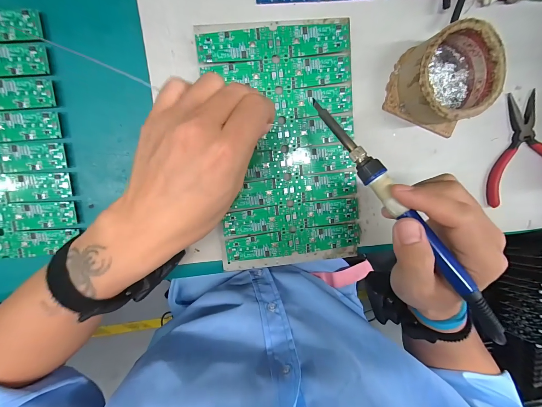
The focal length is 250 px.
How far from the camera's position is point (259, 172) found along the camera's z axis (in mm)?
264

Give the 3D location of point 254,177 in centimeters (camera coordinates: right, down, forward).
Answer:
(-1.7, -2.7, 26.4)

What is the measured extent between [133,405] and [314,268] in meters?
0.358

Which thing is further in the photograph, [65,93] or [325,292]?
[325,292]

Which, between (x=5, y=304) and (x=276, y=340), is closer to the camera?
(x=5, y=304)

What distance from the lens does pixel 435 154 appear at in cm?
28.6

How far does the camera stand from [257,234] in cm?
27.5

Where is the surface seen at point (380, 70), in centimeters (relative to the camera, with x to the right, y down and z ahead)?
(11.7, -14.2, 26.8)

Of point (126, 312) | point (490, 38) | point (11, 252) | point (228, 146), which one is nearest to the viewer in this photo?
point (228, 146)

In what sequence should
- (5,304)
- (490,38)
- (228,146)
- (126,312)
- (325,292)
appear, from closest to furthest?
(228,146), (5,304), (490,38), (325,292), (126,312)

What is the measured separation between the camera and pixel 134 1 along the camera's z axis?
23.3 cm

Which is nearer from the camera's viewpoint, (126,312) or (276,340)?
(276,340)

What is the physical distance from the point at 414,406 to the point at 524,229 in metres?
0.254

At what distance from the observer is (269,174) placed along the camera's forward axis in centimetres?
26.6

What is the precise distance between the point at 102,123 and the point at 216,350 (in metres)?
0.278

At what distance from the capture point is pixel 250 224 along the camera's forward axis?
0.273m

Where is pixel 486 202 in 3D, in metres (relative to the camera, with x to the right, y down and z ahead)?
(0.256, -0.001, 0.298)

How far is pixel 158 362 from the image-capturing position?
10.25 inches

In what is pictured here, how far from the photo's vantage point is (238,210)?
10.59 inches

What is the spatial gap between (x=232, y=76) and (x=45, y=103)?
0.585ft

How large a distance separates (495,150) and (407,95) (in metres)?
0.135

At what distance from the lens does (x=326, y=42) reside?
0.249m
